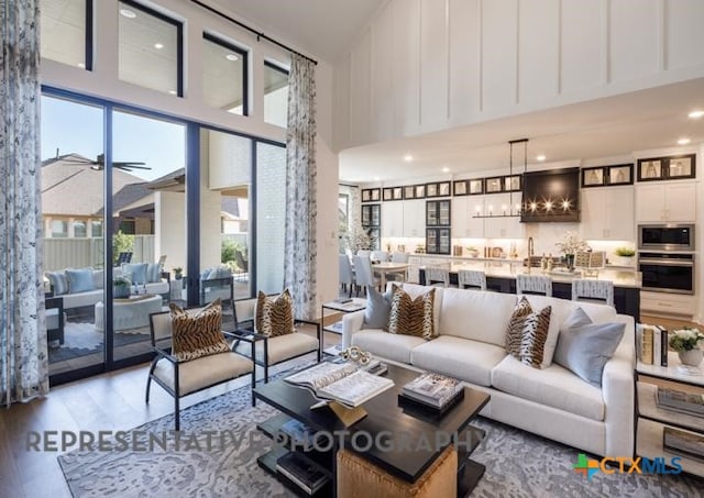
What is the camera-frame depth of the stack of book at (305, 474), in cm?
202.1
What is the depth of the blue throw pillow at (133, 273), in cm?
402.7
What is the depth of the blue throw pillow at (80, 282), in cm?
365.0
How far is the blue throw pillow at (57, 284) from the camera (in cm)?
352.1
